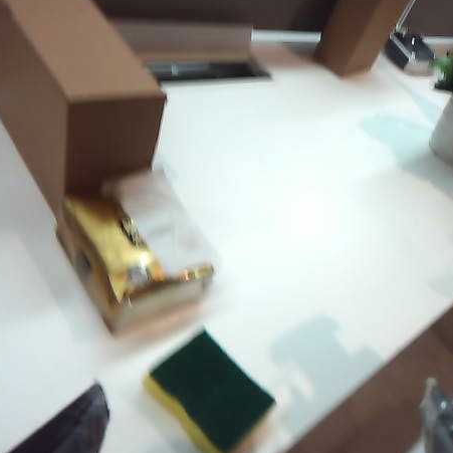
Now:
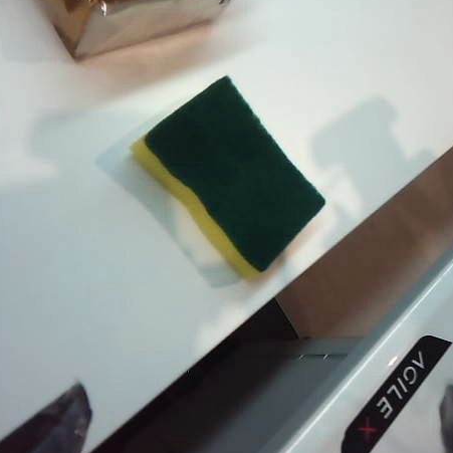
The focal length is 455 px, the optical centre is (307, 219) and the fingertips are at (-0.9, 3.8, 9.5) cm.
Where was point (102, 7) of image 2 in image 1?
[129, 304]
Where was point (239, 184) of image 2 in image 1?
[211, 394]
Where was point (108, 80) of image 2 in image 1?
[132, 345]
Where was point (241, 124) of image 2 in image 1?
[214, 357]
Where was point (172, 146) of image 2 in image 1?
[166, 374]
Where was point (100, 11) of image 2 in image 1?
[128, 307]
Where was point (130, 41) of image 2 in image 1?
[146, 320]
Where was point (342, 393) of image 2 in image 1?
out of view
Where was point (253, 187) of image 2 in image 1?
[221, 395]
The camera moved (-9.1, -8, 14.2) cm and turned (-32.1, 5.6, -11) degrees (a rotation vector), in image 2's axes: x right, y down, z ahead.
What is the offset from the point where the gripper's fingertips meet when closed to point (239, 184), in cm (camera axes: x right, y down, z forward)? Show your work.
Same point in image 1: (211, 394)
Lens distortion: small
Corrected for the turn = (211, 394) rotated by (32.1, -5.6, 11) degrees = (161, 107)
Disparity in x = 161 − 239 = -78 px
Pixels from centre = 161 − 307 = -146 px
Depth = (focal length × move right − pixels from centre × move ahead) / disparity = (455 × (-9.1) − (-146) × 14.2) / (-78) = (-4140.5 − (-2073.2)) / (-78) = -2067.3 / (-78) = 26.5 cm
Right of the camera = (x − centre x) × depth / focal length = (239 − 307) × 26.5 / 455 = -4.0 cm
Down from the camera = (y − centre y) × depth / focal length = (184 − 219) × 26.5 / 455 = -2.0 cm
Offset = (right, down, depth) − fingertips = (-4.0, -2.0, 26.5) − (-0.9, 3.8, 9.5) = (-3.1, -5.8, 17.0) cm
Between the fingers? no
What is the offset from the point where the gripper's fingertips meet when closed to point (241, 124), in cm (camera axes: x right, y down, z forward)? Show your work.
Same point in image 1: (214, 357)
Lens distortion: small
Corrected for the turn = (214, 357) rotated by (32.1, -5.6, 11) degrees = (165, 71)
Disparity in x = 165 − 241 = -76 px
Pixels from centre = 165 − 307 = -142 px
Depth = (focal length × move right − pixels from centre × move ahead) / disparity = (455 × (-9.1) − (-142) × 14.2) / (-76) = (-4140.5 − (-2016.4)) / (-76) = -2124.1 / (-76) = 27.9 cm
Right of the camera = (x − centre x) × depth / focal length = (241 − 307) × 27.9 / 455 = -4.0 cm
Down from the camera = (y − centre y) × depth / focal length = (124 − 219) × 27.9 / 455 = -5.8 cm
Offset = (right, down, depth) − fingertips = (-4.0, -5.8, 27.9) − (-0.9, 3.8, 9.5) = (-3.1, -9.6, 18.4) cm
Between the fingers? no
